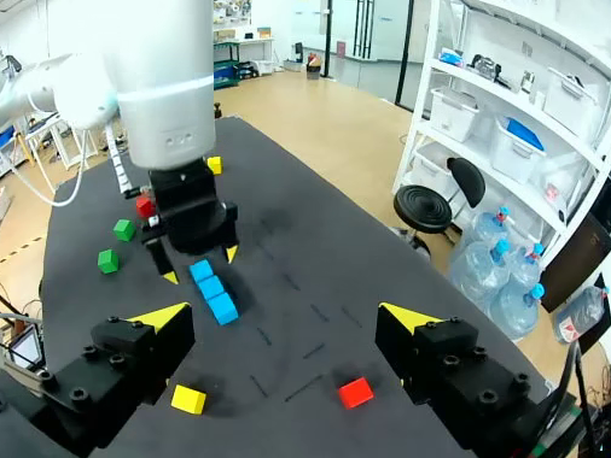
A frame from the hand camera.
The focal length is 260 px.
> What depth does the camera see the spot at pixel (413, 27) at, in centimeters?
Estimated at 212.7 centimeters.
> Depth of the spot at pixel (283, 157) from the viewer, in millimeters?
The spot at pixel (283, 157) sits about 631 millimeters away.
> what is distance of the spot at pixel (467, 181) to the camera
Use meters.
Maybe 0.966 meters.
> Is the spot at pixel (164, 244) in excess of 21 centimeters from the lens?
Yes.
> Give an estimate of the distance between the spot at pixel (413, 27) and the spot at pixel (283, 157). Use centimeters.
I'd say 300.9 centimeters.
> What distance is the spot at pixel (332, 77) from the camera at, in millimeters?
Approximately 3624 millimeters.
